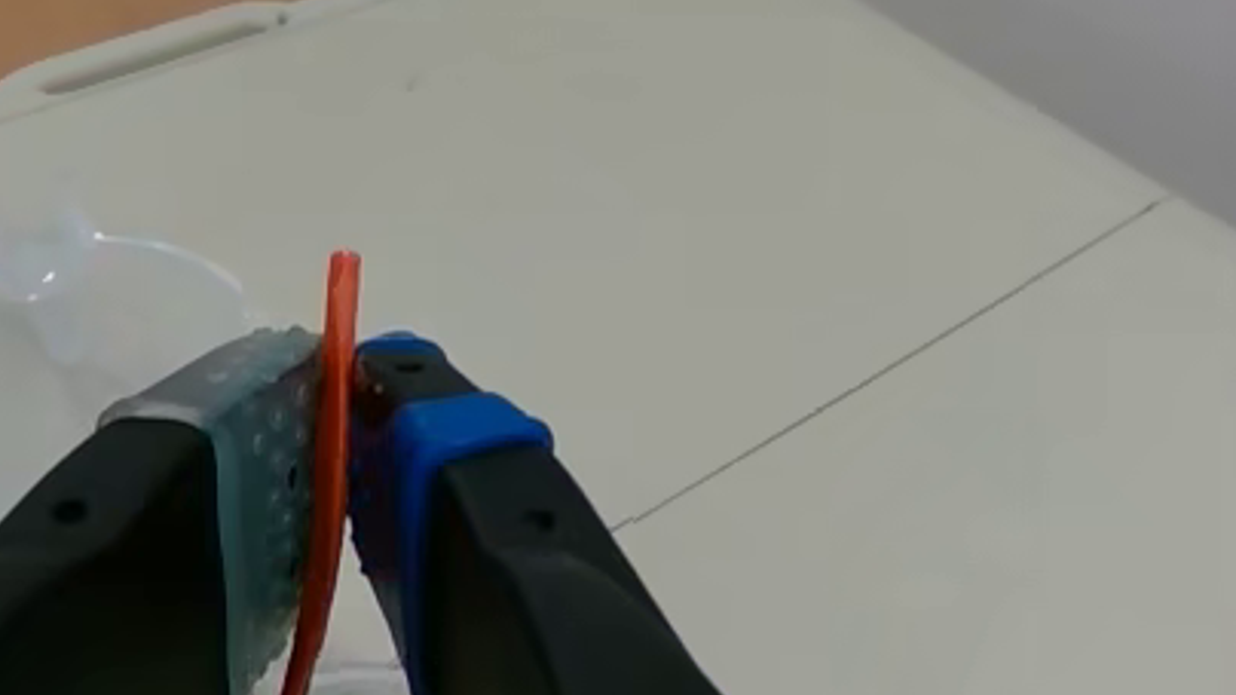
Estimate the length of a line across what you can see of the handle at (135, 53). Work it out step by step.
Real size ≈ 12.1 cm
Endpoints: (2, 94), (286, 8)
Apparent size = √((286 - 2)² + (94 - 8)²) = 297 px
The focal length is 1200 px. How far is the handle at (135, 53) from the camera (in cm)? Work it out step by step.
Distance = focal length · real size / apparent size = 1200 · 12.1 / 297 = 48.9 cm
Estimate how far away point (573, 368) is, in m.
0.368
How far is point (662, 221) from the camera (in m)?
0.417
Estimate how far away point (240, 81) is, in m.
0.454
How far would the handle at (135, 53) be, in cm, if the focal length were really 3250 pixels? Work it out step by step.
Distance = focal length · real size / apparent size = 3250 · 12.1 / 297 = 132.4 cm
